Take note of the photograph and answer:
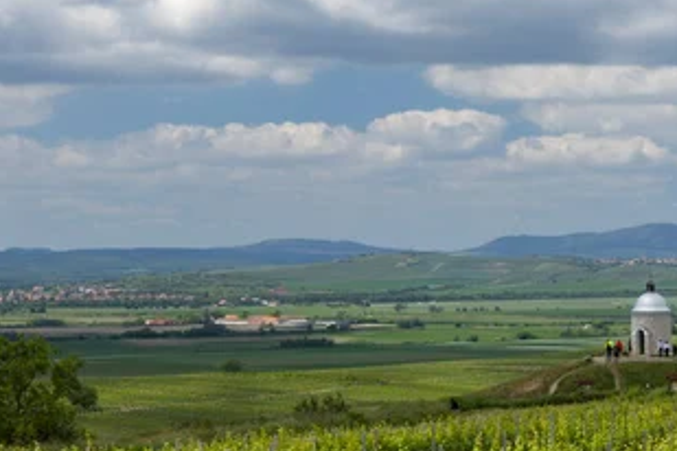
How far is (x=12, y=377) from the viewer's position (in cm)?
5617

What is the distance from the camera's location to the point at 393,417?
219 ft

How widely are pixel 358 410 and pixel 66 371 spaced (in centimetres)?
1984

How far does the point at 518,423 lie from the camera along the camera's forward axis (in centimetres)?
5267

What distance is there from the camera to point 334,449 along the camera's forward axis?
38869mm

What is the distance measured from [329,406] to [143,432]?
11825mm

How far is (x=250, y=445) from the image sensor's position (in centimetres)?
4229

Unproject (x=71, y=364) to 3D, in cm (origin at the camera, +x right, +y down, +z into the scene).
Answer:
(-1159, 606, 5899)

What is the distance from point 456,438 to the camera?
46915mm

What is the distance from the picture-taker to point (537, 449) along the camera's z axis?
37.3m

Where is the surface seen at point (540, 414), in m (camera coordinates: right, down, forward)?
(9.75, 9.17, 64.46)

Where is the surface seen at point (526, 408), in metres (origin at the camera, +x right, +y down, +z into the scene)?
(10.77, 10.46, 76.21)

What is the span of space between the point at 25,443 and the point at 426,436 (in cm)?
1866

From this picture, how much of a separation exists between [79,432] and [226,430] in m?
7.43

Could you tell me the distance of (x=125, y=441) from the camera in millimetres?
57439

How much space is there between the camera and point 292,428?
60639 mm

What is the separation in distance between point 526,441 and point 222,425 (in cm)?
2053
